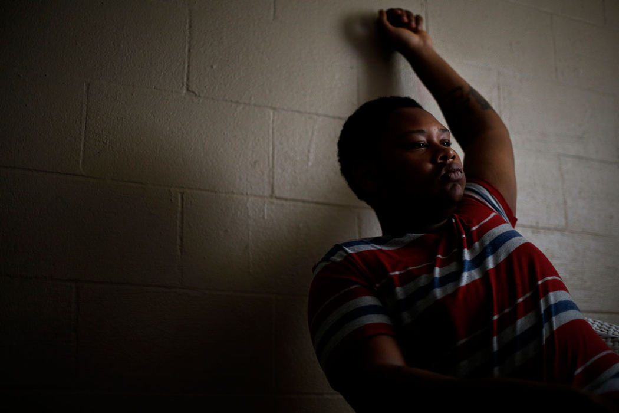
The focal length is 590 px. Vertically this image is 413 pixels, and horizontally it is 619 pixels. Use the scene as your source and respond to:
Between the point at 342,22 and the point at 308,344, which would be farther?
the point at 342,22

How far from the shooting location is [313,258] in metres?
1.61

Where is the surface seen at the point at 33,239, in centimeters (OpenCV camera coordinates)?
(-64, 8, 137)

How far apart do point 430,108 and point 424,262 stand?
0.71 metres

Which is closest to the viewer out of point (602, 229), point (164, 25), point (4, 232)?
point (4, 232)

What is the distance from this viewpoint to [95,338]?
1368 mm

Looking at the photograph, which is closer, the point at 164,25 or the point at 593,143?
the point at 164,25

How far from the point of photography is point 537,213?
6.08 feet

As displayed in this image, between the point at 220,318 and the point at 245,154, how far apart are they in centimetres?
44

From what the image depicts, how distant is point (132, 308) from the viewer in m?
1.41

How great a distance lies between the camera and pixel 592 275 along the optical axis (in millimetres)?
1862

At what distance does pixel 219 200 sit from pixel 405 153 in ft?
1.64

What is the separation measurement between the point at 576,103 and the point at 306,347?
1.27 meters

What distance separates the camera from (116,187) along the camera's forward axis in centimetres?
147

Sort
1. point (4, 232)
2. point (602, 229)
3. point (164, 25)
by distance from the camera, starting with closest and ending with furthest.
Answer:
point (4, 232), point (164, 25), point (602, 229)

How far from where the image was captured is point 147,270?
1445 mm

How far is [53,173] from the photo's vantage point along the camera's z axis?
1423 millimetres

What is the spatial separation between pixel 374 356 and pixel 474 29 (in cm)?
132

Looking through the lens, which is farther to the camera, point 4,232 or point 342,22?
point 342,22

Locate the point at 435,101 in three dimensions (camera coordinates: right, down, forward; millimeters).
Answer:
(387, -322, 1803)

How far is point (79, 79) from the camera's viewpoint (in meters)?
1.50

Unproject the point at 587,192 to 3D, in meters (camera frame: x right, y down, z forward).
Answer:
(0.91, -0.05, 1.94)

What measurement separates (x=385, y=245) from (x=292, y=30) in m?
0.77
